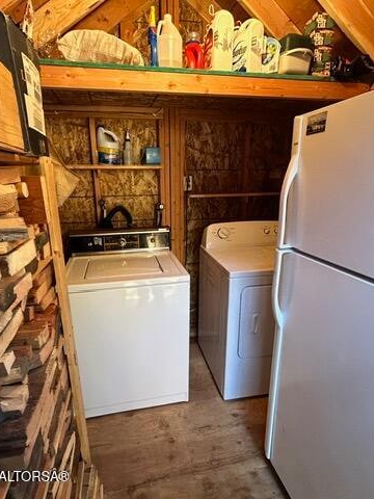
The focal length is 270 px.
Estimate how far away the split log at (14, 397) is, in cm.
71.3
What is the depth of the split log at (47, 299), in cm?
104.5
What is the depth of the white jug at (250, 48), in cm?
150.1
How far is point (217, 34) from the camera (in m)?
1.480
